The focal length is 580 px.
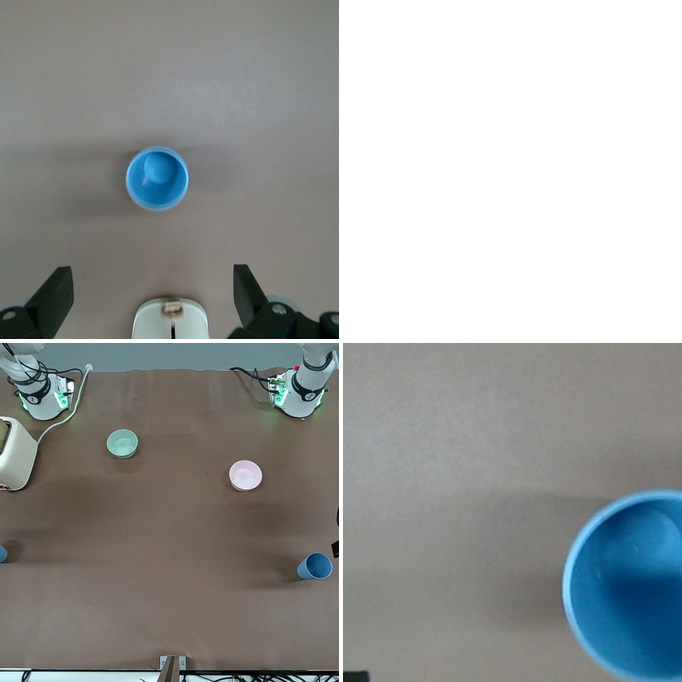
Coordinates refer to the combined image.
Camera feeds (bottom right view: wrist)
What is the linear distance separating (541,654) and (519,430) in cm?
13.4

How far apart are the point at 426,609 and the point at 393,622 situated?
0.071 ft

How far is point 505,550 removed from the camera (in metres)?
0.348

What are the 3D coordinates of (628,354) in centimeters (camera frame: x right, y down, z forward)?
(6.8, -9.2, 32.9)

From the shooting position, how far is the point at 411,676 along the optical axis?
0.361m

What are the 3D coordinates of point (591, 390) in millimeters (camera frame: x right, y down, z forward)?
(46, -71, 333)

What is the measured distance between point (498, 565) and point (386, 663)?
0.294ft

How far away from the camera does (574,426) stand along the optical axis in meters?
0.336

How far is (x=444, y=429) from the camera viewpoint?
34.5 cm

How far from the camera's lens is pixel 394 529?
13.92 inches

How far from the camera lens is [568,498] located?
34.1 centimetres

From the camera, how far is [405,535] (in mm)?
353

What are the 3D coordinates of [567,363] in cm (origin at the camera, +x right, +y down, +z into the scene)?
(3.2, -8.7, 33.3)

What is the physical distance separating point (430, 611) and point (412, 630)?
0.64 inches

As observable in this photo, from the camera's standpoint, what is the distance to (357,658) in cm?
36.4

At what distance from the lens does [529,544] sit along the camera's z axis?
34.6 cm

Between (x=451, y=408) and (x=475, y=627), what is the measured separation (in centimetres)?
13.0

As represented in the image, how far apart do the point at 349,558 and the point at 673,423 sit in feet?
0.680
